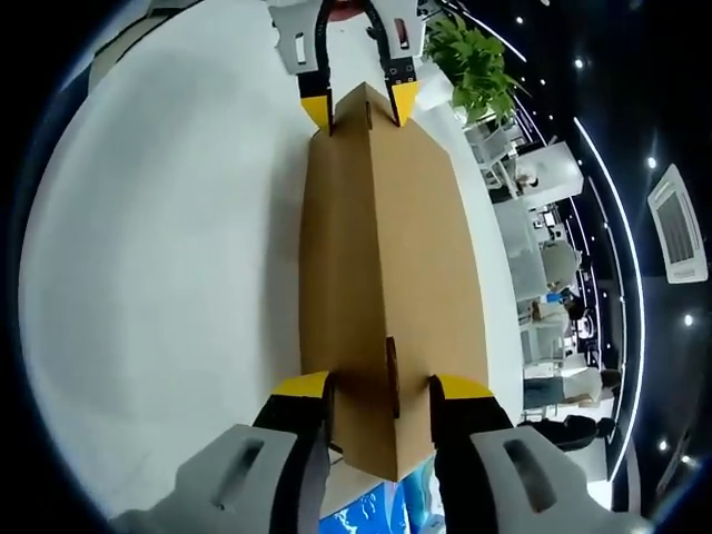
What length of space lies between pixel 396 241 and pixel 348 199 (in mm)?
44

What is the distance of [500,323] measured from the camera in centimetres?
60.6

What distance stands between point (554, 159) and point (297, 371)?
17.629 feet

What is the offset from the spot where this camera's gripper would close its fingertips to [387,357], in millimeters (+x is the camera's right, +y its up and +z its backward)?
(-3, 14, 19)

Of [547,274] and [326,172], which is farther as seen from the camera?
[547,274]

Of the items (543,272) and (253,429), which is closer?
(253,429)

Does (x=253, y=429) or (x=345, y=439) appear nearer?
(x=253, y=429)

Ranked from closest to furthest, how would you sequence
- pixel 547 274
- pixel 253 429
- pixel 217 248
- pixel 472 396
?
pixel 253 429 → pixel 472 396 → pixel 217 248 → pixel 547 274

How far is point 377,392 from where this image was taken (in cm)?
10.8

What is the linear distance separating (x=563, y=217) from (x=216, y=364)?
19.692 feet

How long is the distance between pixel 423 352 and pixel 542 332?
2.322 m

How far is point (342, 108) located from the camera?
7.11 inches

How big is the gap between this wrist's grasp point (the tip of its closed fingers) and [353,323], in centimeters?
3.4

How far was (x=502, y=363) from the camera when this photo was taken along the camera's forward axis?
57.6 cm

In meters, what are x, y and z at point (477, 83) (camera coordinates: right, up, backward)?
(0.281, 0.494, -0.417)

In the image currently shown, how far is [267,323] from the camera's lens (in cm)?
16.2

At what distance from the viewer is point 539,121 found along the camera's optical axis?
357.2 cm

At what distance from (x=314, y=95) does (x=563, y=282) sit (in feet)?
8.285

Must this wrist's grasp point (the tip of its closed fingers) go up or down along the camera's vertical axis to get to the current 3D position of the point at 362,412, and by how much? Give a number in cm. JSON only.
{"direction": "down", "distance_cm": 2.2}

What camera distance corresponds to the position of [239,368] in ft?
0.449

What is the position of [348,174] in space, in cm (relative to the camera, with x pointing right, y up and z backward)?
(-1.5, 6.9, -15.3)

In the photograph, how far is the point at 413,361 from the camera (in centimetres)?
11.9

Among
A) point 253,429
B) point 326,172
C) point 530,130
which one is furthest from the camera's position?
point 530,130

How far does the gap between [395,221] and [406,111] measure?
0.108m

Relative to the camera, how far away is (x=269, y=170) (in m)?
0.190

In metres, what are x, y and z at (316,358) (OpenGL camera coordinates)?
(-0.037, -0.059, -0.150)

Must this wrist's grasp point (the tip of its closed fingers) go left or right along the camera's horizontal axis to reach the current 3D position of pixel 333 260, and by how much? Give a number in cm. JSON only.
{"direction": "left", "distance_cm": 3.5}
